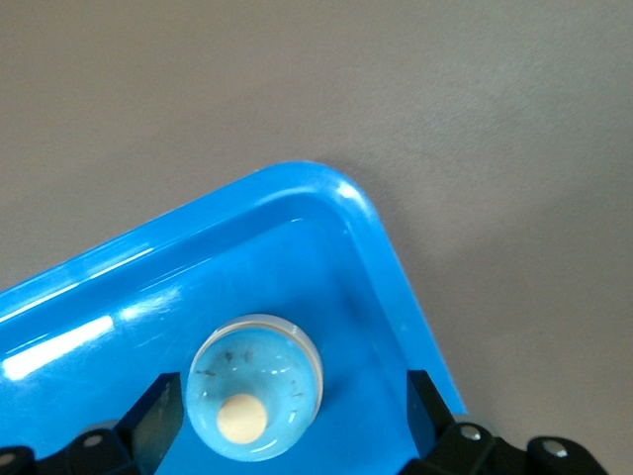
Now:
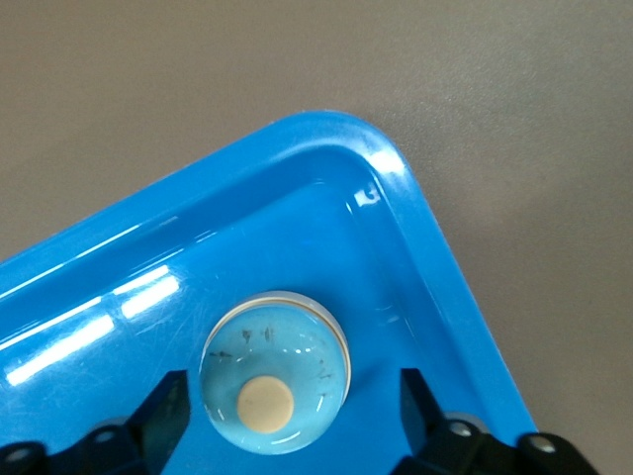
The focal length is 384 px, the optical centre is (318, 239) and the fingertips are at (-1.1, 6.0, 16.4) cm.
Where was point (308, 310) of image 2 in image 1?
[284, 333]
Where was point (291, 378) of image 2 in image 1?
[266, 397]
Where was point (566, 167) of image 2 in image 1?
[523, 211]
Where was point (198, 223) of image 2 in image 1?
[192, 252]
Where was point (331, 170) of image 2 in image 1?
[310, 210]
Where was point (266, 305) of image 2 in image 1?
[248, 328]
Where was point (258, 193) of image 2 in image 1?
[245, 229]
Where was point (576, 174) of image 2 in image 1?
[531, 218]
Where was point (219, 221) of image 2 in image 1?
[210, 250]
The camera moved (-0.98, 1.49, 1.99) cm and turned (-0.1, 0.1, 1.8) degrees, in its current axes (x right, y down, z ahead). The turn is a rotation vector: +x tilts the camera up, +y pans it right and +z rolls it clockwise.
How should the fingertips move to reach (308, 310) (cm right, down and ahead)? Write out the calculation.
Same point in image 1: (284, 333)
Lens distortion: small
With the camera's turn undone = (284, 333) rotated by (0.1, -0.1, -1.8) degrees = (286, 333)
Parallax in y = 333 - 310 = 23 px
Pixels from centre = 333 - 239 = 94 px
Depth = (focal length * move down - pixels from centre * move ahead) / parallax = (384 * 1.49 - 94 * 1.99) / 23 = (572.16 - 187.06) / 23 = 385.1 / 23 = 16.7 cm
Right of the camera = (x - centre x) * depth / focal length = (308 - 318) * 16.7 / 384 = -0.4 cm
Down from the camera = (y - centre y) * depth / focal length = (310 - 239) * 16.7 / 384 = 3.1 cm
From the fingertips = (right, down, depth) - fingertips = (-0.4, 3.1, 16.7) - (-1.1, 6.0, 16.4) = (0.7, -2.9, 0.3) cm
If I closed now, would that point be between the fingertips? no
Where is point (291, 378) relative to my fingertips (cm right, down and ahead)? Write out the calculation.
Same point in image 1: (266, 397)
Lens distortion: small
With the camera's turn undone = (266, 397) rotated by (0.1, -0.1, -1.8) degrees = (270, 398)
Parallax in x = 270 - 291 = -21 px
Pixels from centre = 270 - 318 = -48 px
Depth = (focal length * move right - pixels from centre * move ahead) / parallax = (384 * (-0.98) - (-48) * 1.99) / (-21) = (-376.32 - (-95.52)) / (-21) = -280.8 / (-21) = 13.4 cm
Right of the camera = (x - centre x) * depth / focal length = (291 - 318) * 13.4 / 384 = -0.9 cm
Down from the camera = (y - centre y) * depth / focal length = (378 - 239) * 13.4 / 384 = 4.9 cm
From the fingertips = (right, down, depth) - fingertips = (-0.9, 4.9, 13.4) - (-1.1, 6.0, 16.4) = (0.2, -1.1, -3.0) cm
If I closed now, would that point be between the fingertips? maybe
